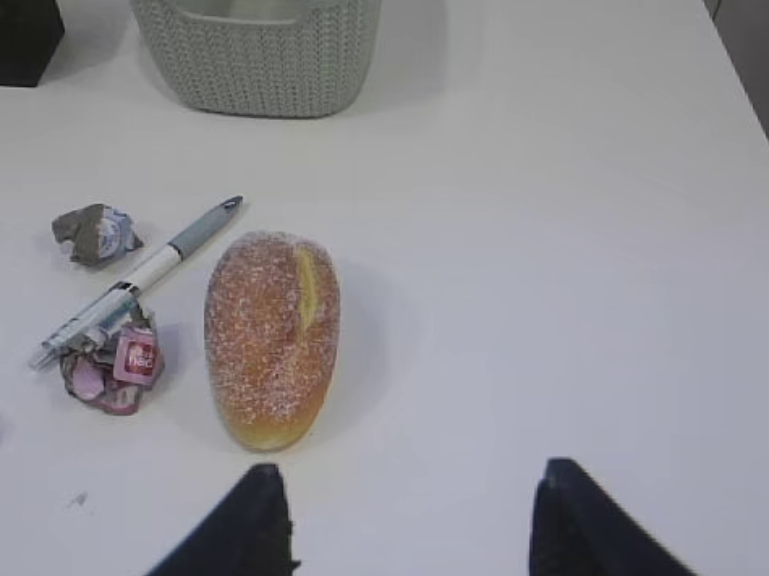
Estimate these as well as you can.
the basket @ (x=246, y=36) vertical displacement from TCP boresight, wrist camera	up by 3.0 centimetres
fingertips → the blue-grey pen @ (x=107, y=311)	32.8 centimetres
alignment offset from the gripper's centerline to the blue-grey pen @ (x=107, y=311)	left by 14.8 centimetres, then down by 9.3 centimetres
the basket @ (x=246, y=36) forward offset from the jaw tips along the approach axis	39.3 centimetres
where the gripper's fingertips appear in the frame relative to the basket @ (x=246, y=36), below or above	below
